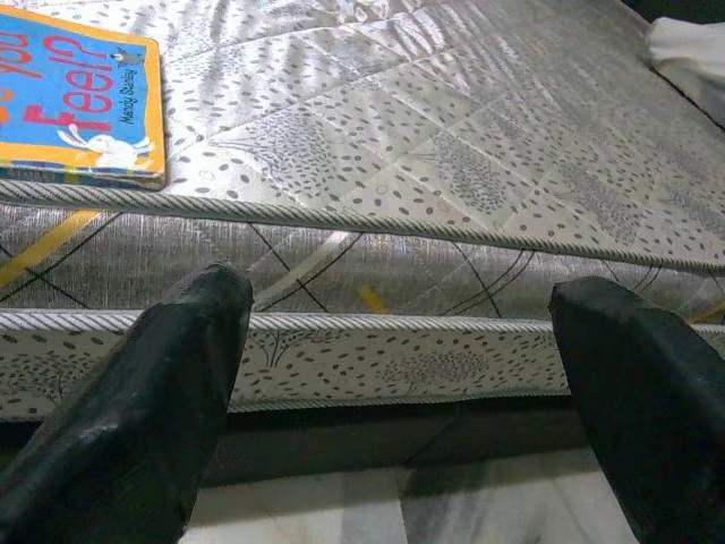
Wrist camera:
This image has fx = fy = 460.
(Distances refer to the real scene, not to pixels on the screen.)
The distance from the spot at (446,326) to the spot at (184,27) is 35.5 cm.
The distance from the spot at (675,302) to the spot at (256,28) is 48.9 cm.
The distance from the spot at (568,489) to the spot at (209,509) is 55.4 cm.
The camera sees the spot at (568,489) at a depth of 74.3 cm.
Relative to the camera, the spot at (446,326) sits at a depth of 35.6 cm.
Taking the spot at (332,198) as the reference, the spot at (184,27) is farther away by 9.7 cm.
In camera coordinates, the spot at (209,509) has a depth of 54.7 cm.
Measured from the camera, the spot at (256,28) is 46.1 cm away.
